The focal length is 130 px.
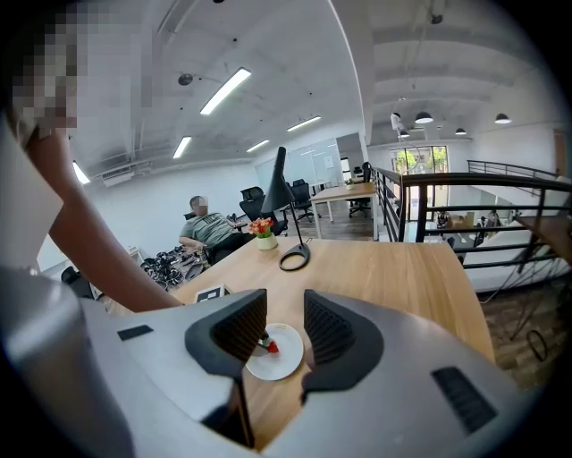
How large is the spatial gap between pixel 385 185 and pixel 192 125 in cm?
515.5

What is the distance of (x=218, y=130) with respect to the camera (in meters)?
3.915

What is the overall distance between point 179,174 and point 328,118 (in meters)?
6.031

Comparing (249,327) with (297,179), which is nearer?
(249,327)

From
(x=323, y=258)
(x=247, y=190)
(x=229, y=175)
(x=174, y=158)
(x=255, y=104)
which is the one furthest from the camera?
(x=229, y=175)

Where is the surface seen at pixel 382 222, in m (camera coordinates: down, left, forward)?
(-0.078, -1.665, 2.077)

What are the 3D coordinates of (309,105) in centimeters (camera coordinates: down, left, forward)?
(-417.8, -77.9, 366.9)

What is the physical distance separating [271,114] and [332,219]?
164.98 inches

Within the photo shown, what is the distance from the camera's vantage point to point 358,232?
2.224 m

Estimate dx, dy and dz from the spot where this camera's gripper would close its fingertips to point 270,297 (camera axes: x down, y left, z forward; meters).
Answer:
(0.205, 0.054, 0.350)

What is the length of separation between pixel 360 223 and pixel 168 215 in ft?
19.434

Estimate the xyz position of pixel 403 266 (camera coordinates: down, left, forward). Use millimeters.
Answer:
(146, -432, 398)

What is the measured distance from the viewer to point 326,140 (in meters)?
4.540

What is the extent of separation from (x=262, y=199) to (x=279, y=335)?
1712mm

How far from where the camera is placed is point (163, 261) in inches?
112.39

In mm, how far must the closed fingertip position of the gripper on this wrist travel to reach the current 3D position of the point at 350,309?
59

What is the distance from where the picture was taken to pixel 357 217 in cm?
282.2

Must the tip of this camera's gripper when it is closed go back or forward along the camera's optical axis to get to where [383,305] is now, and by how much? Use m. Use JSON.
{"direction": "forward", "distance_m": 0.195}

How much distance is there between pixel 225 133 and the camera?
14.228ft

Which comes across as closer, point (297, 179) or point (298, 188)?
point (298, 188)

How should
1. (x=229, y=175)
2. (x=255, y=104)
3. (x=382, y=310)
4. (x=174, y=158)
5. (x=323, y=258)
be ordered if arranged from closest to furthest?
(x=382, y=310) → (x=323, y=258) → (x=255, y=104) → (x=174, y=158) → (x=229, y=175)

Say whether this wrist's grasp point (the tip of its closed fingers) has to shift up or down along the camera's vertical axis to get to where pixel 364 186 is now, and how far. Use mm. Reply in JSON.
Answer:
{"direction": "up", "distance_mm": 739}

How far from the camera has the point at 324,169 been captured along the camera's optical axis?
16.345ft

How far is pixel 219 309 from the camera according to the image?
0.064 metres

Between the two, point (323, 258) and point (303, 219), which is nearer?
point (323, 258)

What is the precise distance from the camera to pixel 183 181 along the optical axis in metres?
4.338

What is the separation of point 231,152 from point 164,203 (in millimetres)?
3653
